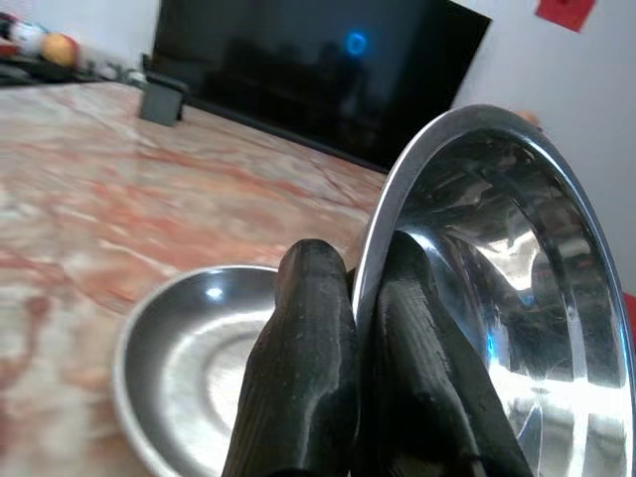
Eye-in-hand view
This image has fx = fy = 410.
How far away does the point at (168, 351) sit from the point where this was shot?
0.266 m
Looking at this photo, what's the depth of the point at (530, 173)?
0.146 m
Could you work out the distance between the point at (573, 258) and the point at (530, 173)?
0.045 m
